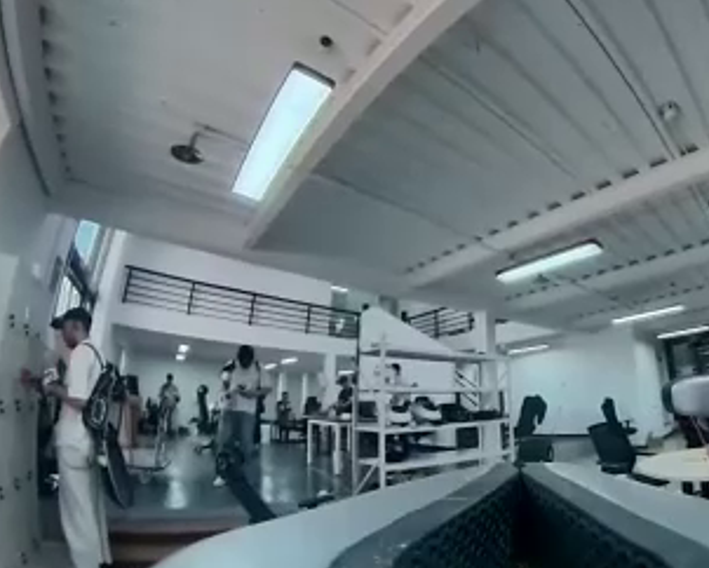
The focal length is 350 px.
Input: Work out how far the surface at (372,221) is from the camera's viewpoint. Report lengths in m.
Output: 3.11
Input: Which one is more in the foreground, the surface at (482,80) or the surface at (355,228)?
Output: surface at (482,80)
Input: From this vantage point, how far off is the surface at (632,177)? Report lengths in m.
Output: 1.91
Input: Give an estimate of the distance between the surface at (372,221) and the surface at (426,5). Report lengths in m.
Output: 1.95
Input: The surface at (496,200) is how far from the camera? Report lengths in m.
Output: 2.55
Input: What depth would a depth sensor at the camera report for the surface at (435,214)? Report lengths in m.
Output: 2.87
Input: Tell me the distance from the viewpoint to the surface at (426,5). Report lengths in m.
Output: 1.26
